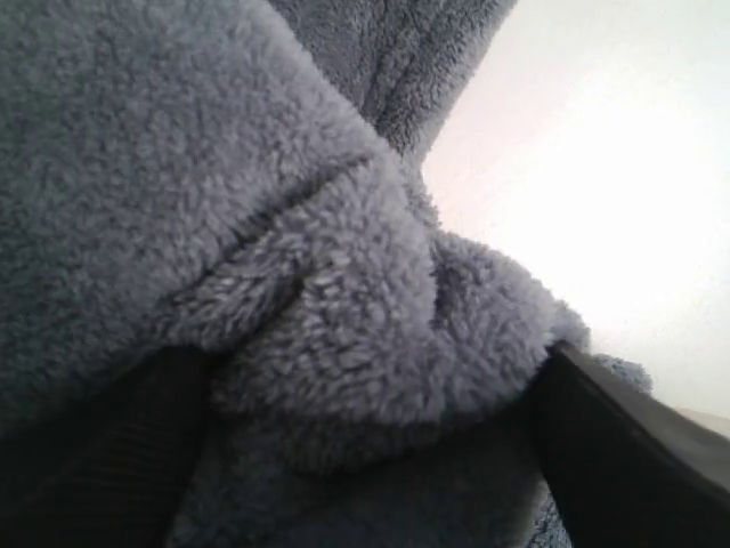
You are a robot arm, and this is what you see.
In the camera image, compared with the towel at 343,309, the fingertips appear lower.
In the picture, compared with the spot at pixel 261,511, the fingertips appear higher.
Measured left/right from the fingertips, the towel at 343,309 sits 0.2 in left.
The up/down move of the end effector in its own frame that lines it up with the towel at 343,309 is 1.2 in up.
